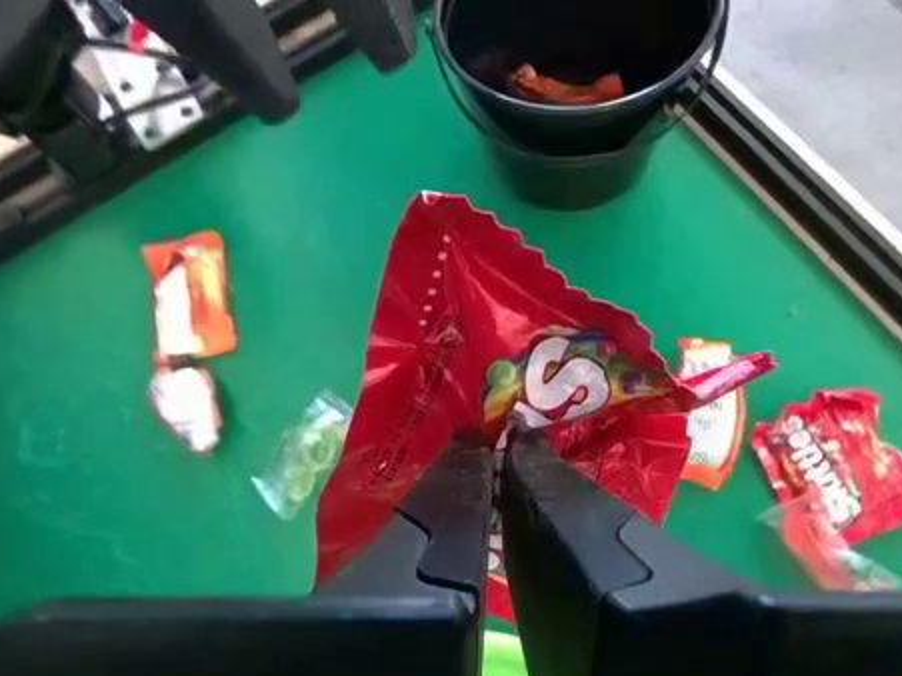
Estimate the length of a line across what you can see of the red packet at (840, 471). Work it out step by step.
Actual span: about 7.3 cm
Edges: (801, 404), (877, 533)
Span in the image = sqrt((877 - 801)^2 + (533 - 404)^2) = 150 px
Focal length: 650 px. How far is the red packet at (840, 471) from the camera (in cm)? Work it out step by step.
Distance from the camera = focal length * actual span / span in the image = 650 * 7.3 / 150 = 31.6 cm
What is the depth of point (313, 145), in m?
0.471
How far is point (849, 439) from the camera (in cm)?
33.8
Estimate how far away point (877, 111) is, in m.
1.328
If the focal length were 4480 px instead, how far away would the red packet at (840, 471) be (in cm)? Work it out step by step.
Distance from the camera = focal length * actual span / span in the image = 4480 * 7.3 / 150 = 218.0 cm
